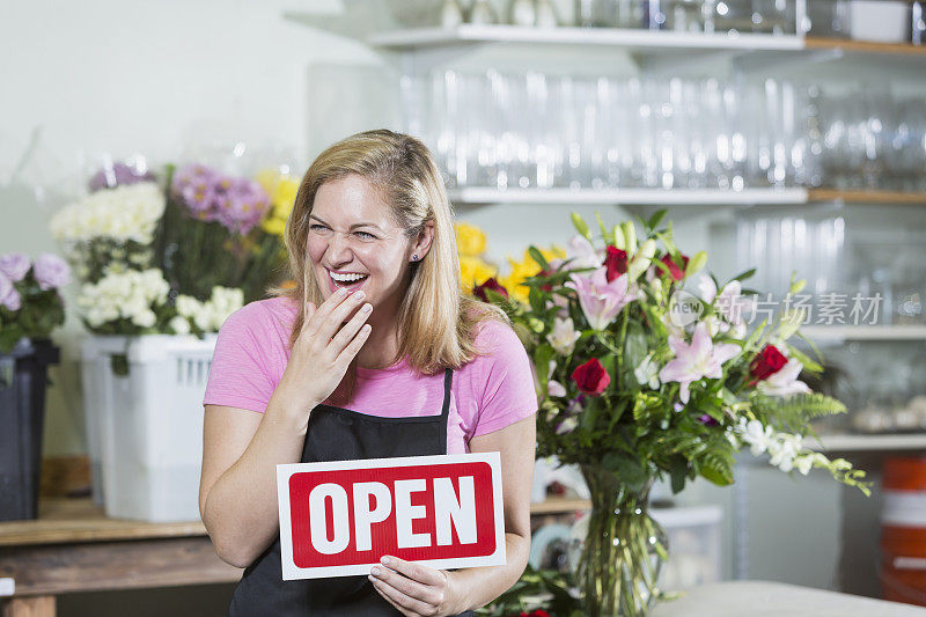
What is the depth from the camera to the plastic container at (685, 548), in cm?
476.3
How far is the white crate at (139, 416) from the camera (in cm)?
376.5
